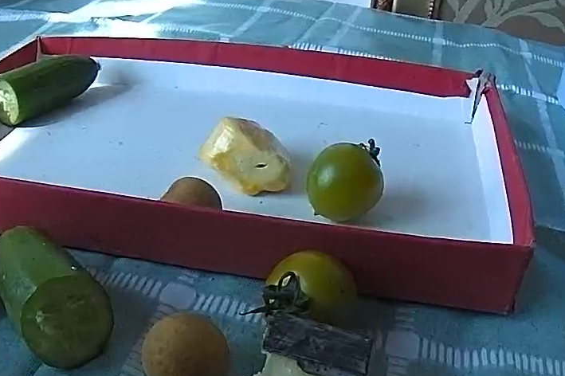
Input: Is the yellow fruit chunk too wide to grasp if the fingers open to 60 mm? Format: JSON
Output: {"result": false}
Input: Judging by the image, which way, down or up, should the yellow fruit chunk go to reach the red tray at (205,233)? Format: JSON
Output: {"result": "down"}
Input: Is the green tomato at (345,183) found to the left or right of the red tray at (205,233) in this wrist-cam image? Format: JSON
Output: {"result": "right"}
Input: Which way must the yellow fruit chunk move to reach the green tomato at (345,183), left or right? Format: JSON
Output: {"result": "right"}
